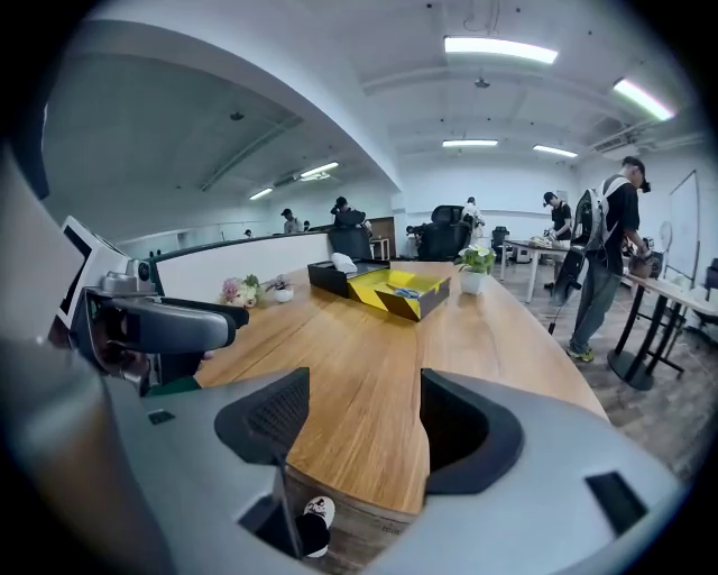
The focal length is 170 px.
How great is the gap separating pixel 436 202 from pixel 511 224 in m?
2.117

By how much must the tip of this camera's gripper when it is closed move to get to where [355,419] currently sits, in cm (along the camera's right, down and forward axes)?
(0.1, 9.0, 5.2)

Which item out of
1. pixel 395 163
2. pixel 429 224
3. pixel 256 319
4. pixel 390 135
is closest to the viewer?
pixel 256 319

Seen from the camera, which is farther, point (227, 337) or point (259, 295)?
point (259, 295)

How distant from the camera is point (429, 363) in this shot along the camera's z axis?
0.229 metres

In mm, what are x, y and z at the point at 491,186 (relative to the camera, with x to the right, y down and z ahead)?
(3444, -2657, 3411)

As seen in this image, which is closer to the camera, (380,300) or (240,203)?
(380,300)

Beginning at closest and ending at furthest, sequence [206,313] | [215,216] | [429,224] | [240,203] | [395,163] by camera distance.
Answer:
[206,313], [429,224], [395,163], [215,216], [240,203]

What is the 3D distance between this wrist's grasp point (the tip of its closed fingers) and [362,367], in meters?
0.144

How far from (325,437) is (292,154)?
5.235 metres

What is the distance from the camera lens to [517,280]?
2.545 metres

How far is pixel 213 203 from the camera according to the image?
160.22 inches

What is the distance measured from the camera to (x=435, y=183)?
13.238ft

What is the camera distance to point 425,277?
1.639 ft

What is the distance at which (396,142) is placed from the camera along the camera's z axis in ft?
11.315

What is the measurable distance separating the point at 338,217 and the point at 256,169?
4.715 metres

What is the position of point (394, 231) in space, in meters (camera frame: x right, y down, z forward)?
(1.033, -1.729, 5.022)

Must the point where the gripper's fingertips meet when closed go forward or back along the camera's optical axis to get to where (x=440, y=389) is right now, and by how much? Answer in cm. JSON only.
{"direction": "back", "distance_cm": 4.0}

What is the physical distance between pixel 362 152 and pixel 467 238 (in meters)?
1.902

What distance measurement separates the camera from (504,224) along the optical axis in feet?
11.729

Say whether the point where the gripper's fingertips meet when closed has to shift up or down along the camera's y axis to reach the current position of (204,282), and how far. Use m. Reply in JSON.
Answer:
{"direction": "up", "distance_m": 0.075}

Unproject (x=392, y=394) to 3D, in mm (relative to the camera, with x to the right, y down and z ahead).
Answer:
(38, 130, 186)

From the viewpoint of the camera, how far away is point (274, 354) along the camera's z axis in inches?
10.65

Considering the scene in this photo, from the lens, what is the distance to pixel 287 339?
1.027 feet

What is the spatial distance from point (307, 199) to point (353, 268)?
233.50 inches

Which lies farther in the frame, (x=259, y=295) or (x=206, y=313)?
(x=259, y=295)

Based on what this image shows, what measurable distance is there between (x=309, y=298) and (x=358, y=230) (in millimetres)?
1162
